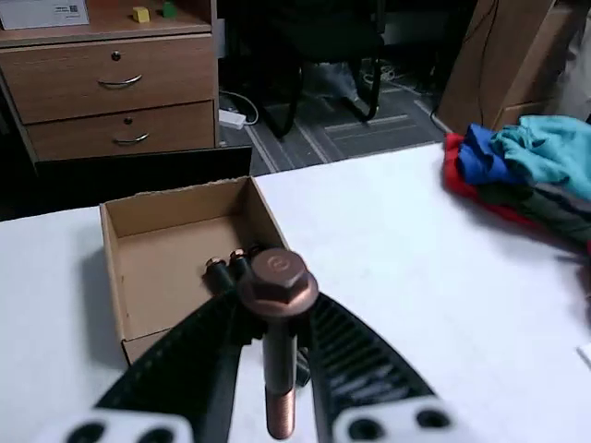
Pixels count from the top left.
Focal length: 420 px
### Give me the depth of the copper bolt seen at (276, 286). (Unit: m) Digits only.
0.113

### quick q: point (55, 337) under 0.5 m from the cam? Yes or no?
Yes.

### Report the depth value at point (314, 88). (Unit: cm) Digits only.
224.8

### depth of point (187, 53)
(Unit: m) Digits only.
1.090

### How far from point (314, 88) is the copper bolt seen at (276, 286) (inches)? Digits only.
89.0

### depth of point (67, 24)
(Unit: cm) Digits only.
100.7

